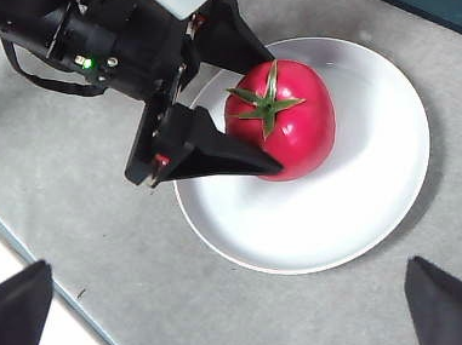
- glossy red tomato pixel: <300, 128>
- sideways offset of the white round plate at pixel <377, 171> from fingertips: 102 mm right
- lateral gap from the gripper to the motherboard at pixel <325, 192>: can't see any motherboard
